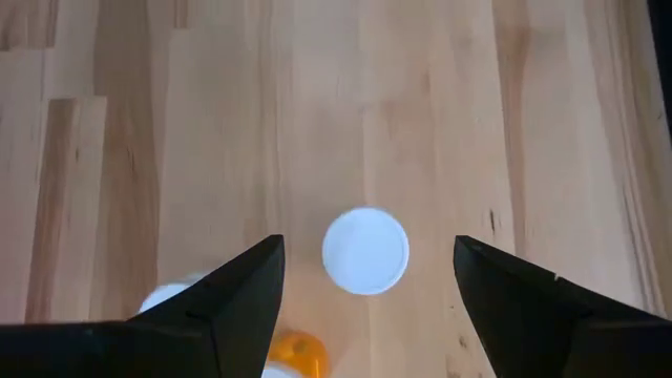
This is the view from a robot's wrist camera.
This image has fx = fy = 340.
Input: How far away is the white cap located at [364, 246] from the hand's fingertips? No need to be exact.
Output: Distance is 1 inch.
